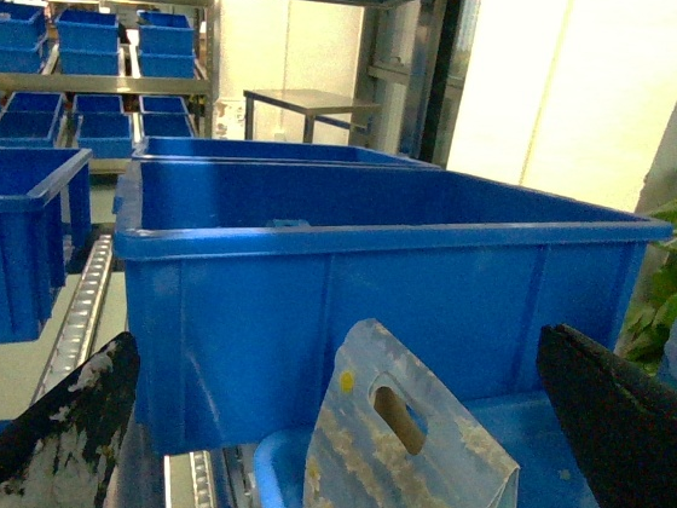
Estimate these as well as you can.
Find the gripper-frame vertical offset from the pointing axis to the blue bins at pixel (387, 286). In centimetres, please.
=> Down: 14.5 centimetres
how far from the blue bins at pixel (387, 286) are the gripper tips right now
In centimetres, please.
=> Approximately 26.4 centimetres
